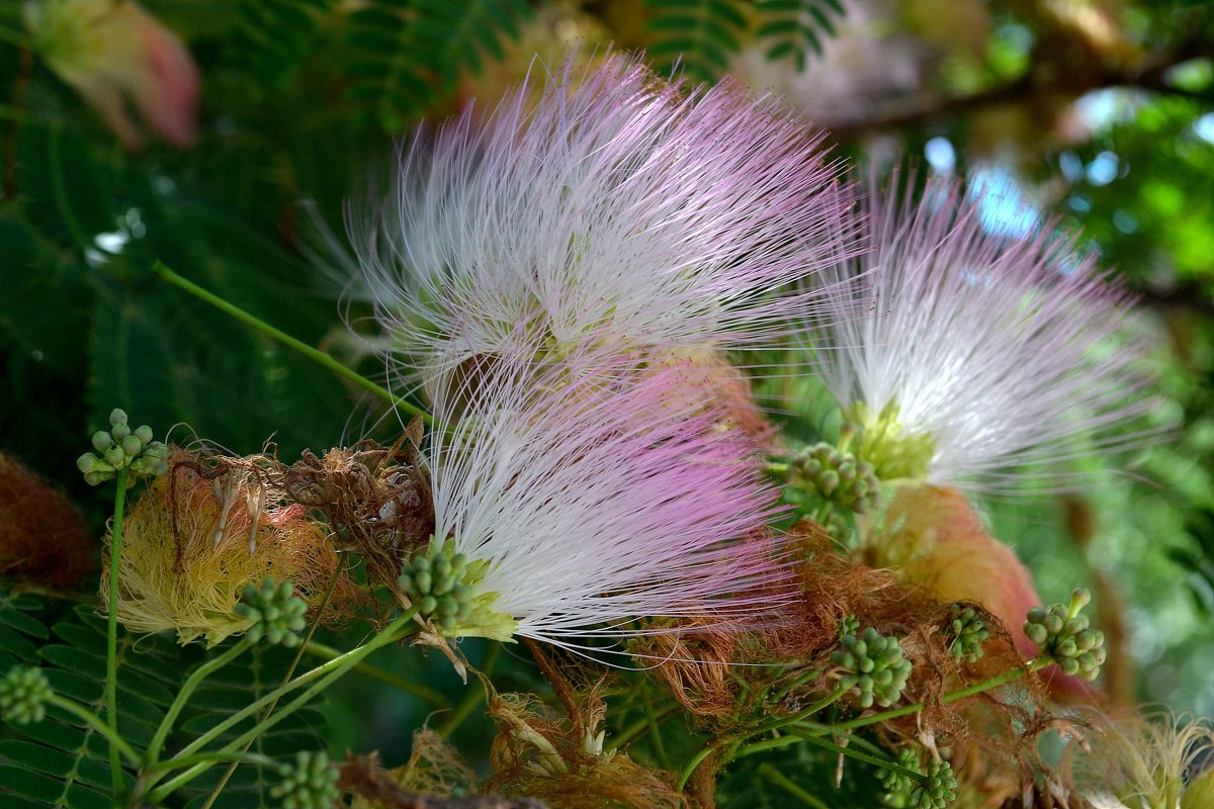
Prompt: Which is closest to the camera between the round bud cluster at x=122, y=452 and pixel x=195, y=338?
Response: round bud cluster at x=122, y=452

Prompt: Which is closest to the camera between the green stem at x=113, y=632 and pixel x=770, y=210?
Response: green stem at x=113, y=632

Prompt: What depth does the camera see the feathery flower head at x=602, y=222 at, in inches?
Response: 6.7

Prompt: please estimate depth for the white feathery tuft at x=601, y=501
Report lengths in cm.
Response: 16.0

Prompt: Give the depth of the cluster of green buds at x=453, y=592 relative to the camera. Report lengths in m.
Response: 0.152

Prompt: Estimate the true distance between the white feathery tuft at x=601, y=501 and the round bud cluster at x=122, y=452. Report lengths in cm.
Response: 4.8

